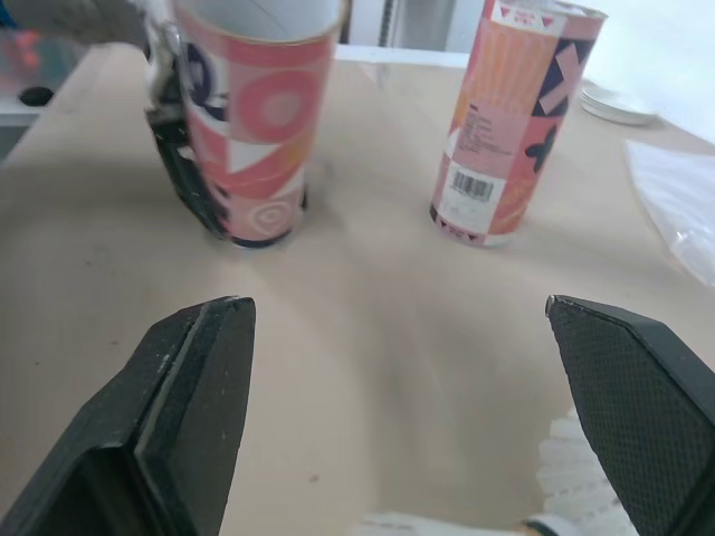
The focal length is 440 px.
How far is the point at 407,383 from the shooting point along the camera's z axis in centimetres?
20.7

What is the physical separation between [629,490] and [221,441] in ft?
0.23

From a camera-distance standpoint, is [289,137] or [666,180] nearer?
[289,137]

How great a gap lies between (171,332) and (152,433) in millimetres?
21

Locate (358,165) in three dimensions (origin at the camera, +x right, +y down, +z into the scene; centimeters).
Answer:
(-0.1, -8.9, 37.6)

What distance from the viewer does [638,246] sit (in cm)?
34.4

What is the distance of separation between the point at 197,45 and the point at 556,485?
237mm

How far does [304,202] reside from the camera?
317 mm

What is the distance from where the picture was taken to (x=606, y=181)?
0.43 m

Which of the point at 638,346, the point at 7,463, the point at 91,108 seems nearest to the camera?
the point at 638,346

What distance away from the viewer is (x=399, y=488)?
0.17m

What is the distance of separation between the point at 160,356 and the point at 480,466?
0.504 feet

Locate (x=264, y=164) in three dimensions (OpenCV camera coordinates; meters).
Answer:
(-0.050, -0.055, 0.227)

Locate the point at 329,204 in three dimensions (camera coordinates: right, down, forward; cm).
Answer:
(-2.3, -4.7, 32.2)

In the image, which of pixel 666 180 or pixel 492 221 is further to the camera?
pixel 666 180

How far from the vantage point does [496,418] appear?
0.653 feet

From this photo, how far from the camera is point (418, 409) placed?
197 mm

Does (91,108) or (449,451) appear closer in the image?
(449,451)

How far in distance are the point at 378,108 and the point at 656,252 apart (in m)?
0.32

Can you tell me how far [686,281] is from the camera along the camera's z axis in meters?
0.31

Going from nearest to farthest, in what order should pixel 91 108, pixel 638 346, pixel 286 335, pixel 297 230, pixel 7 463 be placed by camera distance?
pixel 638 346 < pixel 7 463 < pixel 286 335 < pixel 297 230 < pixel 91 108

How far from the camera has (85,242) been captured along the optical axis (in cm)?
24.9
